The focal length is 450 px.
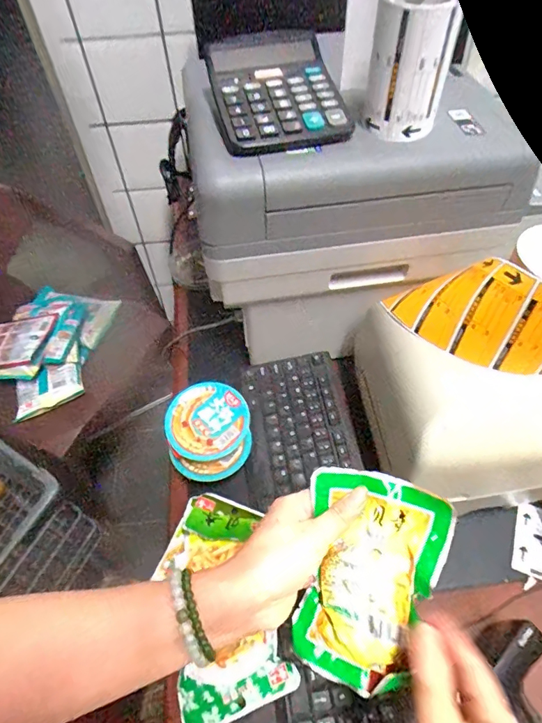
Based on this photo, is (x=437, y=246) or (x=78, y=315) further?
(x=78, y=315)

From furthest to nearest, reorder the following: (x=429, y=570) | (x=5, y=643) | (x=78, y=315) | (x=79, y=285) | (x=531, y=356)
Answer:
(x=79, y=285) > (x=78, y=315) > (x=531, y=356) > (x=429, y=570) > (x=5, y=643)

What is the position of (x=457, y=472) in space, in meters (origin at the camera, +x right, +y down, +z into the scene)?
(0.167, 0.100, 0.406)

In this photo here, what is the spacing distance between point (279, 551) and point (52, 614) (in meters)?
0.141

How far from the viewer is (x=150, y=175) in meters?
1.066

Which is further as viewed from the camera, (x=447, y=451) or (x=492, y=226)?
(x=492, y=226)

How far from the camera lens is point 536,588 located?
472 millimetres

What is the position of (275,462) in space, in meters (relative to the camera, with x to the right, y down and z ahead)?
(0.005, 0.122, 0.542)

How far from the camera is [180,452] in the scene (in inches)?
20.24

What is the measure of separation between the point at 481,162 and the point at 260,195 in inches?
8.30

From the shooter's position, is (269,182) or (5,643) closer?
(5,643)

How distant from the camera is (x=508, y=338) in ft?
1.252

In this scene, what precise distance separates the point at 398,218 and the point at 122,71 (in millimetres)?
681

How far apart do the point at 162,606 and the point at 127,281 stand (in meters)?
1.139

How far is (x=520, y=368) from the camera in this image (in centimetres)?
40.3

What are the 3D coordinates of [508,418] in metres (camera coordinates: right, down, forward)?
(0.213, 0.051, 0.403)

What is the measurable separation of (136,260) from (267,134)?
0.915 metres

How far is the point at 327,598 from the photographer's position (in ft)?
1.064

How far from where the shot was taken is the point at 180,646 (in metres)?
0.276

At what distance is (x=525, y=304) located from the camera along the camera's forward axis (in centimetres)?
35.5

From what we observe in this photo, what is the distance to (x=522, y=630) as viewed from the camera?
387 mm

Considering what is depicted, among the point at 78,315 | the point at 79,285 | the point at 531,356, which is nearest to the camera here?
the point at 531,356

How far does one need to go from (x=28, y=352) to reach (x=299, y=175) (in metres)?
0.851
